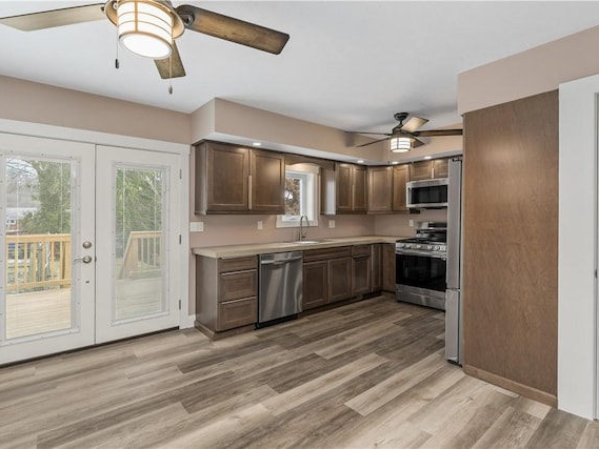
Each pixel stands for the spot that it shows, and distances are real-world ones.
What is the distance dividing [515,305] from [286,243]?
9.18 ft

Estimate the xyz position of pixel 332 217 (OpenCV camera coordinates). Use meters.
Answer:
(0.54, -0.12, 5.47)

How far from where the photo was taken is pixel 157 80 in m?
2.98

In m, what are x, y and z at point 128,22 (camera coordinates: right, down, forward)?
(-0.70, -0.83, 1.37)

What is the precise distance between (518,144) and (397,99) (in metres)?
1.41

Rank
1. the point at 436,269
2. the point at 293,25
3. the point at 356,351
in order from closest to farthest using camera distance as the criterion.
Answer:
the point at 293,25 → the point at 356,351 → the point at 436,269

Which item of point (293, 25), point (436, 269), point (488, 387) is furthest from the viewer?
point (436, 269)

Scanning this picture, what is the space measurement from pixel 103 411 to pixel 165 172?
7.82ft

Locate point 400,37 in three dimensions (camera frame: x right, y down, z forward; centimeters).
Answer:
(69, -128, 226)

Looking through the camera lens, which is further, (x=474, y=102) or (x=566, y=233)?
(x=474, y=102)

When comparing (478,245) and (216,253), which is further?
(216,253)

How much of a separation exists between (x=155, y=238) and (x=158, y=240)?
42mm

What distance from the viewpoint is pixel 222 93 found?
130 inches

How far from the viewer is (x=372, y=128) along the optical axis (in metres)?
4.64

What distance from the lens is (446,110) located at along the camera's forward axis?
3.82 metres

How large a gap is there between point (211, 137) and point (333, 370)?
2.65 m

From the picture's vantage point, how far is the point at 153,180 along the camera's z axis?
12.0 feet

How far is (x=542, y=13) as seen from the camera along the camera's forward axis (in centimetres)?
198

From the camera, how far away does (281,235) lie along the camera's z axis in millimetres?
4783

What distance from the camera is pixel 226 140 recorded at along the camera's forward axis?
148 inches

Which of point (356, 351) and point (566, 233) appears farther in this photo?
point (356, 351)

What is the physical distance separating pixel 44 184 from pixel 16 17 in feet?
6.46

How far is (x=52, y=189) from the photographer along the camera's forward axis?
10.1 feet
